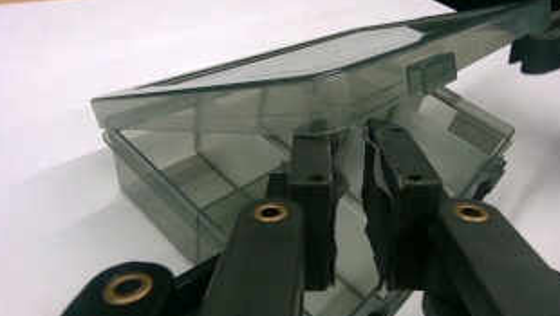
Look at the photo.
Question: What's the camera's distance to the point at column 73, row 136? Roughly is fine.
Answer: 23 centimeters

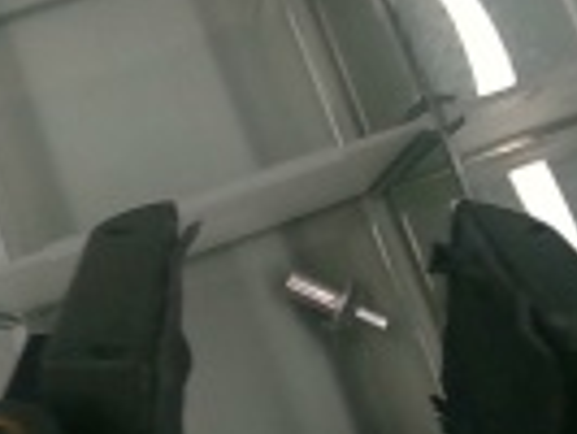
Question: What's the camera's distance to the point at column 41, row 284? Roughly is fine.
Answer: 11 centimeters

